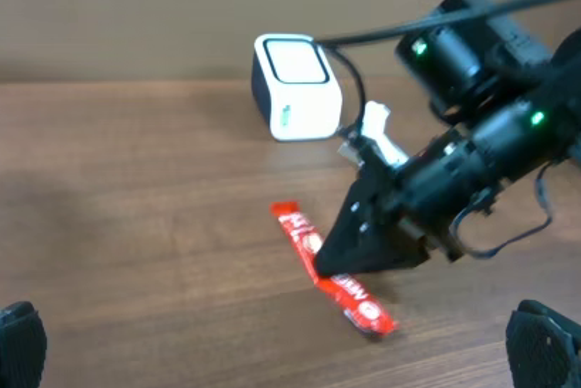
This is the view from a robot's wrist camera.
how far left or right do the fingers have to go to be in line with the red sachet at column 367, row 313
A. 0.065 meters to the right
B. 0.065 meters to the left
A.

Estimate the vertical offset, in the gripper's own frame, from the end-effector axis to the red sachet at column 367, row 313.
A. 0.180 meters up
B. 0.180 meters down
B.

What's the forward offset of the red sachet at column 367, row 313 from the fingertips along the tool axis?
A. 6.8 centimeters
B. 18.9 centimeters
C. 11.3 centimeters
B.

